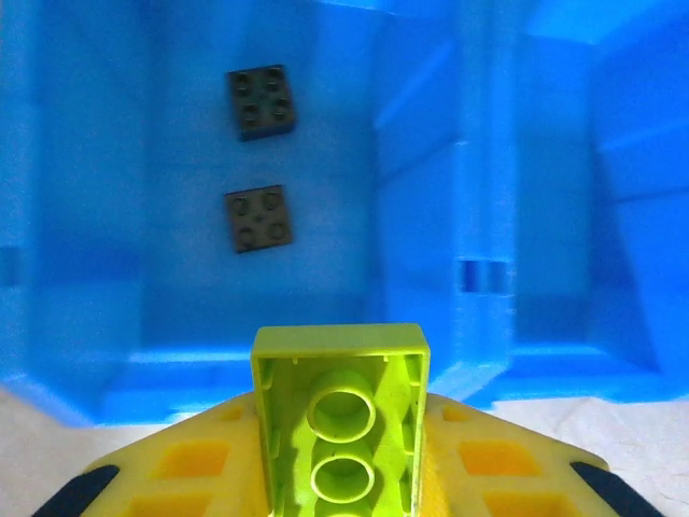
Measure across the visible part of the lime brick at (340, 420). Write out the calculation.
True span: about 2.9 cm
Endpoints: (259, 420), (422, 420)
Apparent span = 422 - 259 = 163 px
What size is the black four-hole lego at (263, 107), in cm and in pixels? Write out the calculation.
True span: about 3.5 cm
Endpoints: (255, 68), (269, 136)
Apparent span = sqrt((269 - 255)^2 + (136 - 68)^2) = 69 px
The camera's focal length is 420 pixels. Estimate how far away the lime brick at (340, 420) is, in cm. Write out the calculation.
Distance from the camera = focal length * true span / apparent span = 420 * 2.9 / 163 = 7.5 cm
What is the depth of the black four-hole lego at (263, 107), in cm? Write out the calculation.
Distance from the camera = focal length * true span / apparent span = 420 * 3.5 / 69 = 21.3 cm
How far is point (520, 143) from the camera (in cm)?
27.1
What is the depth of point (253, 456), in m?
0.07
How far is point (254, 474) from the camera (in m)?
0.07
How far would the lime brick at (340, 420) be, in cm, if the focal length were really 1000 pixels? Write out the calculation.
Distance from the camera = focal length * true span / apparent span = 1000 * 2.9 / 163 = 17.8 cm
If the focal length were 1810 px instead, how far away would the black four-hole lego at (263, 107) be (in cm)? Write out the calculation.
Distance from the camera = focal length * true span / apparent span = 1810 * 3.5 / 69 = 91.8 cm
